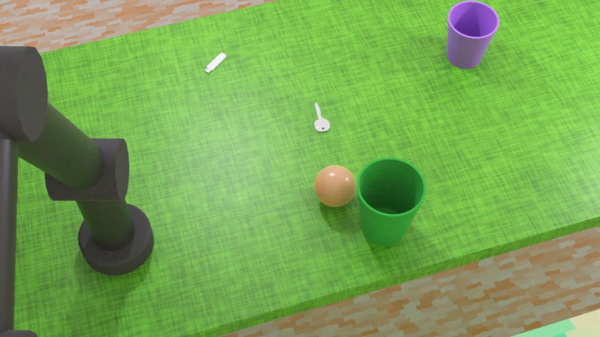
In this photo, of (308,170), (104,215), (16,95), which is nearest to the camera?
(16,95)

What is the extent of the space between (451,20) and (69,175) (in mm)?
652

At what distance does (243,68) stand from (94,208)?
1.290 feet

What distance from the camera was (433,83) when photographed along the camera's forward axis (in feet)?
4.010

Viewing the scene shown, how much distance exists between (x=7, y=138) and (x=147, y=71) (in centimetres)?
66.1

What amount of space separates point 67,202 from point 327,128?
380 mm

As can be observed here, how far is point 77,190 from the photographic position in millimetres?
888

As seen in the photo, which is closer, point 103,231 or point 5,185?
point 5,185

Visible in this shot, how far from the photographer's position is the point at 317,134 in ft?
3.840

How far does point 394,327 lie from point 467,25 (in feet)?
2.368

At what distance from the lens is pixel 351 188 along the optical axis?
1.070 m

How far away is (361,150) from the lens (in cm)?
115.5

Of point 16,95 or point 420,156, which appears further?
point 420,156

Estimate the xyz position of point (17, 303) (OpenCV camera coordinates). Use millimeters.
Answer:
(-360, 172, 1026)

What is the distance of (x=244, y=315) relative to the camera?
3.341ft

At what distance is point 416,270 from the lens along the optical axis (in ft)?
3.459

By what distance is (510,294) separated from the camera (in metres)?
1.735

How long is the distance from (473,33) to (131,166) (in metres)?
0.557

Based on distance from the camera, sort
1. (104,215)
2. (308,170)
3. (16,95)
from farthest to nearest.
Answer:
(308,170) > (104,215) > (16,95)

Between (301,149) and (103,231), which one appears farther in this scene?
(301,149)

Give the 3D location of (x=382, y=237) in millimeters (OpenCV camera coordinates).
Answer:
(107, 90, 1044)

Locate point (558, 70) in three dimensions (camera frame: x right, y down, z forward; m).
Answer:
(0.397, -0.151, 1.237)

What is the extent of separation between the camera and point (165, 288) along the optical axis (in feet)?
3.405
